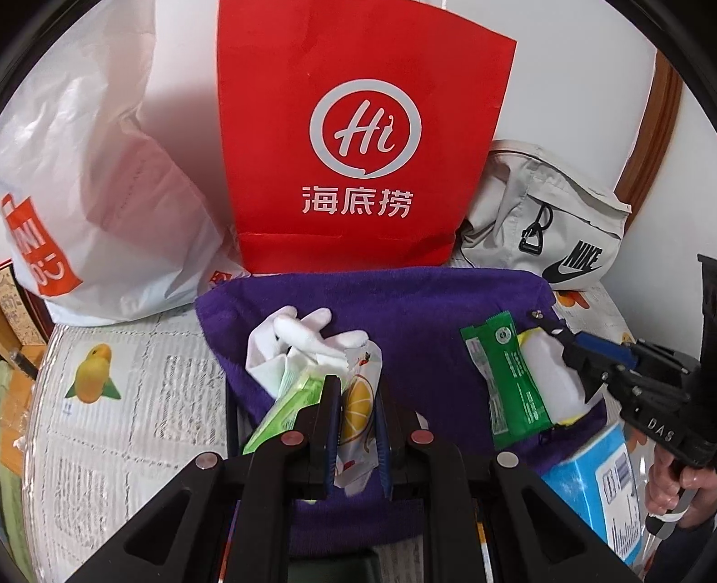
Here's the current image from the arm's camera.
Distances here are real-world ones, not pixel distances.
Between the point at (297, 302) and the point at (315, 462), the distance is 18.6cm.
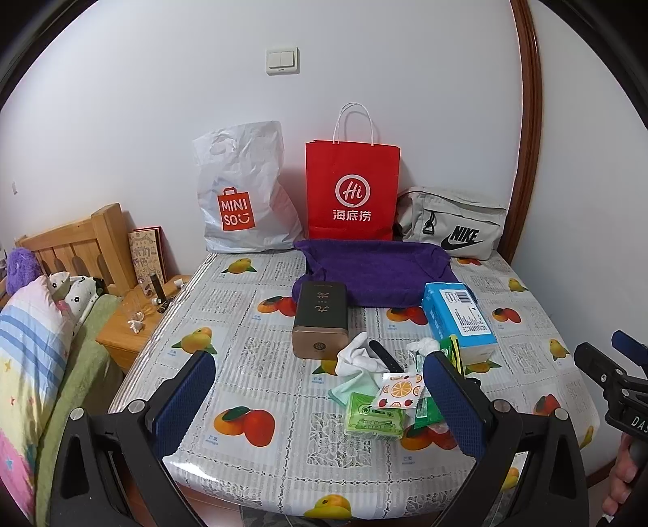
Between the point at (404, 402) and the point at (330, 267), the distance is 37.8cm.
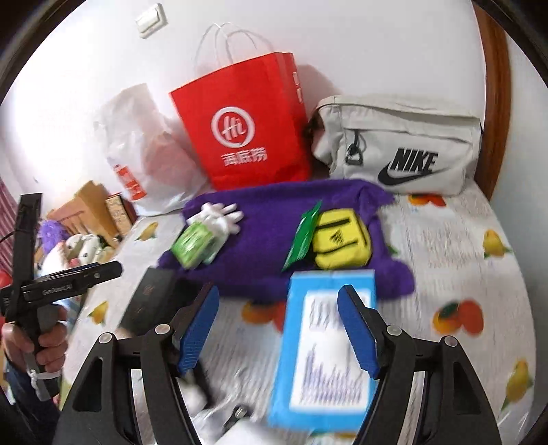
Between the point at (154, 131) and the point at (354, 171), the distance is 41.8cm.
